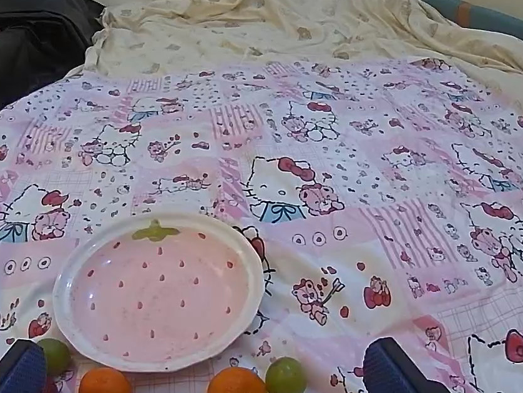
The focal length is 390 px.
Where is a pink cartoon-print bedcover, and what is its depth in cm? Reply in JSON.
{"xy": [409, 217], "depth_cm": 38.3}
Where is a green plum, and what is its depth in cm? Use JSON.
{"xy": [285, 378], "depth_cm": 26.1}
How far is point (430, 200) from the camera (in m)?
0.405
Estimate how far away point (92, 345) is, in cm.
30.9
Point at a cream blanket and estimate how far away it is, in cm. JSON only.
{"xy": [284, 17], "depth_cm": 119.4}
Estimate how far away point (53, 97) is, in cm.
69.9
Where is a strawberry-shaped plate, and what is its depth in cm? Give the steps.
Position in the image: (159, 295)
Edges: (53, 318), (262, 266)
Apparent size = √((262 - 53)² + (318 - 266)²) = 215 px
Real size ≈ 19.9 cm
Depth = focal length × real size / apparent size = 390 × 19.9 / 215 = 36.1 cm
